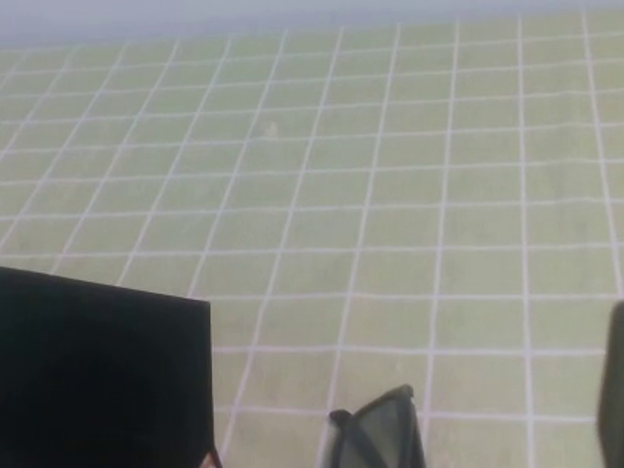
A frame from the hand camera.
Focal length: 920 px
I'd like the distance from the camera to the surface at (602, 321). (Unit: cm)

The depth is 47.8 cm.

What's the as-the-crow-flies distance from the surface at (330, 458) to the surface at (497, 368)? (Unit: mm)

97 mm or so.

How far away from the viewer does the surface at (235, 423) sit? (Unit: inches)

It's roughly 18.4 in from the lens.

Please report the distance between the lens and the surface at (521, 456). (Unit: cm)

That's 42.6 cm.

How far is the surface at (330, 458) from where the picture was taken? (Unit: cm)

That's 43.6 cm.

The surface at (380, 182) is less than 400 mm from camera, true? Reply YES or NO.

NO.

